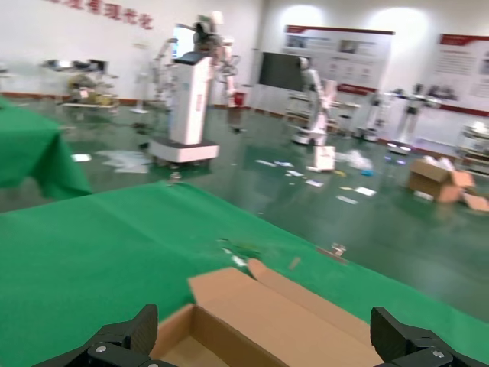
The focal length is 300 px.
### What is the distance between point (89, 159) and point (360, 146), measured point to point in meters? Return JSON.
{"answer_m": 4.27}

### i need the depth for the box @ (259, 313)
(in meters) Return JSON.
{"answer_m": 0.43}

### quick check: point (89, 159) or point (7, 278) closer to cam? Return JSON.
{"answer": "point (7, 278)"}

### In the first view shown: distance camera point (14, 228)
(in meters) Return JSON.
{"answer_m": 0.56}

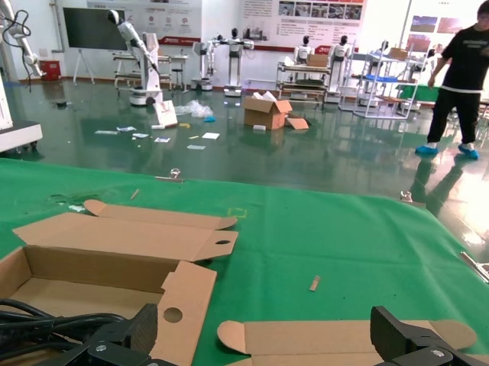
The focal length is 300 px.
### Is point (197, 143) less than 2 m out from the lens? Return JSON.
{"answer": false}

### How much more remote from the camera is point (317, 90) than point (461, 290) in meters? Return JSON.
{"answer_m": 4.72}

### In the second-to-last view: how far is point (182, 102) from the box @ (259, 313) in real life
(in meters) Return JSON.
{"answer_m": 2.70}

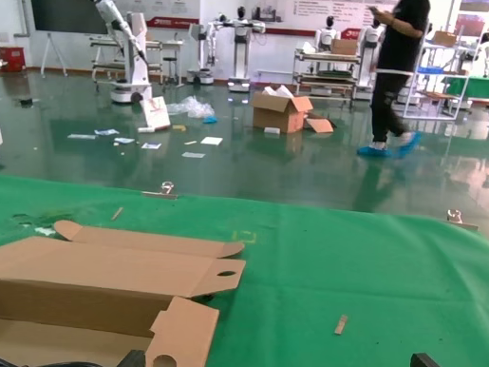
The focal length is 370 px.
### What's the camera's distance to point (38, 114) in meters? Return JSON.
{"answer_m": 4.14}

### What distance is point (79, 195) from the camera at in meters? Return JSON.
{"answer_m": 0.74}

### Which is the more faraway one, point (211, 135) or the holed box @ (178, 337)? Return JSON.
{"answer": "point (211, 135)"}

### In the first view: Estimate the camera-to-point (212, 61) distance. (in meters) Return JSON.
{"answer_m": 2.84}

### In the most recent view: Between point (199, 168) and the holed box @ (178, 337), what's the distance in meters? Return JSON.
{"answer_m": 2.76}

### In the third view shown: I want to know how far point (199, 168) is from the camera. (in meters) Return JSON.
{"answer_m": 3.07}

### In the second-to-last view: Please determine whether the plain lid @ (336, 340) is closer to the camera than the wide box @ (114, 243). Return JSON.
{"answer": true}

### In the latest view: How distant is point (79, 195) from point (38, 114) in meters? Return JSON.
{"answer_m": 3.99}

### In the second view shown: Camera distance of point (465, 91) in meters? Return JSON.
{"answer_m": 3.01}

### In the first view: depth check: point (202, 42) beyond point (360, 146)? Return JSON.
{"answer": false}

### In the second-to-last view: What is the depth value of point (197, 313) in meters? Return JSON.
{"answer_m": 0.32}

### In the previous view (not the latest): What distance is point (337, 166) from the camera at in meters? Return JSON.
{"answer_m": 3.06}

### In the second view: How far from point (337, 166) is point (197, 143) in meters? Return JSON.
{"answer_m": 1.55}

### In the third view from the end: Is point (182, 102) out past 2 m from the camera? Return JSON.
{"answer": true}

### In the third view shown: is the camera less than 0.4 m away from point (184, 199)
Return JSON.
{"answer": false}

